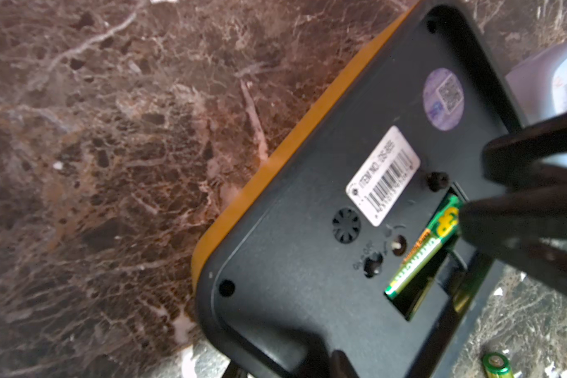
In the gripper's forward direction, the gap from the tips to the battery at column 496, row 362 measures 5 cm.
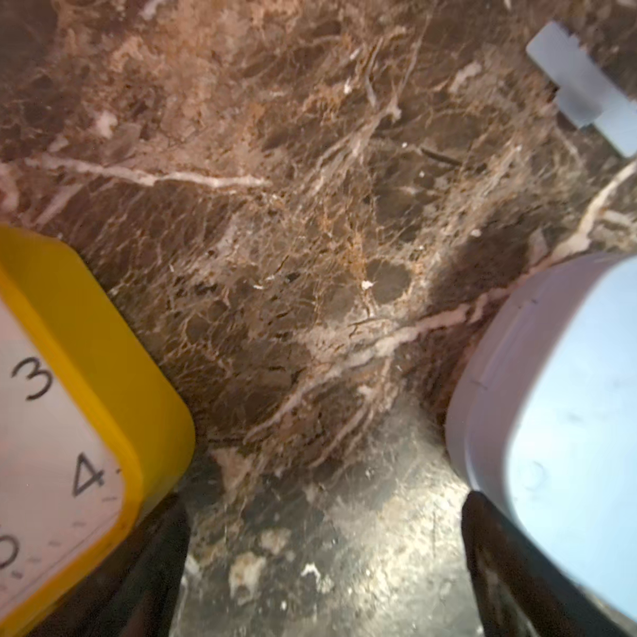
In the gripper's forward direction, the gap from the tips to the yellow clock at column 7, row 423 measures 1 cm.
